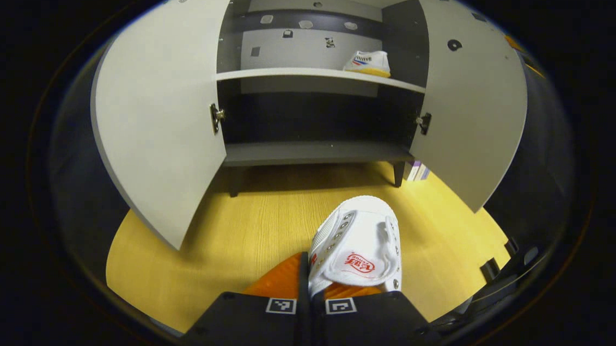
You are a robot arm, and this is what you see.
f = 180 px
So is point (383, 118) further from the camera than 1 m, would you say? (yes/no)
no
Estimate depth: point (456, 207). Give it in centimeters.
39.1 cm
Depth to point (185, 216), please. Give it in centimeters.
18.6 cm
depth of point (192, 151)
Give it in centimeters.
21.3 cm
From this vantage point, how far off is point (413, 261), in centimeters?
26.8 cm
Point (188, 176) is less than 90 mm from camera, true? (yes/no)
no
